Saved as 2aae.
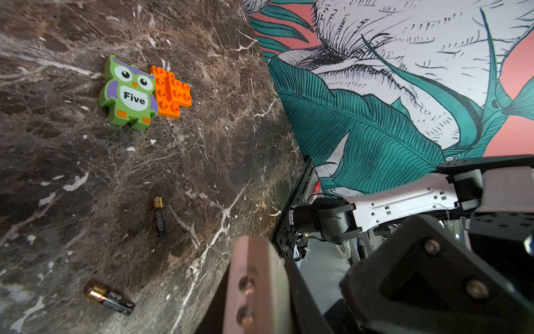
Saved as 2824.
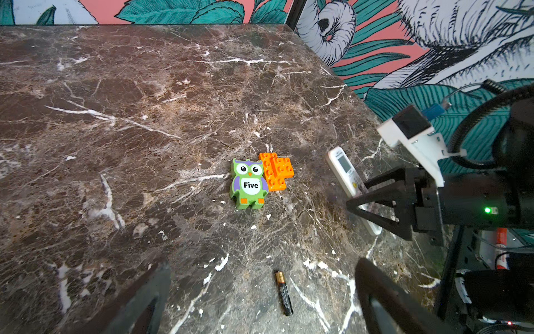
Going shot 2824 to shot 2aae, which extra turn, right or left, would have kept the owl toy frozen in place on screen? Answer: Left
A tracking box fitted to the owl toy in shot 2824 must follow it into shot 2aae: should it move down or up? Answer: Up
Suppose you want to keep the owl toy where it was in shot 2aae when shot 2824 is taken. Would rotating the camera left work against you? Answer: Yes
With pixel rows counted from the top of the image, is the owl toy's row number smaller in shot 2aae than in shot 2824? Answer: Yes
